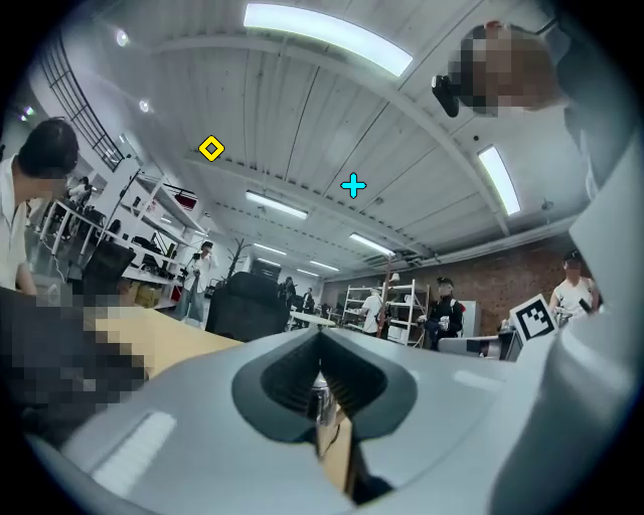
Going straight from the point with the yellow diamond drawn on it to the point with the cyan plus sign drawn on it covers 2.29 metres.
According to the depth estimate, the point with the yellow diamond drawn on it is 1.76 metres from the camera.
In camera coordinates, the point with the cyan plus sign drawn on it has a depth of 2.08 metres.
